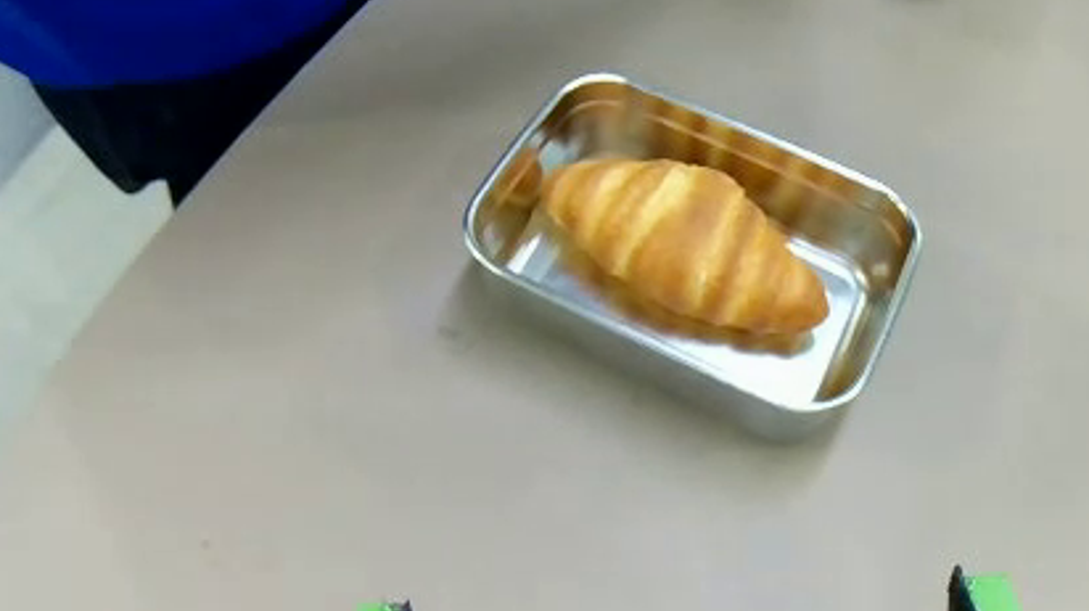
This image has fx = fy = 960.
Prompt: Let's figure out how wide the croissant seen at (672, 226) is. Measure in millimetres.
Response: 68 millimeters

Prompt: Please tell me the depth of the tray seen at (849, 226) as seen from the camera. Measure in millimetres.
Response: 452 millimeters

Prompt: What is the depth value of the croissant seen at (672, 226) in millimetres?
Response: 429 millimeters

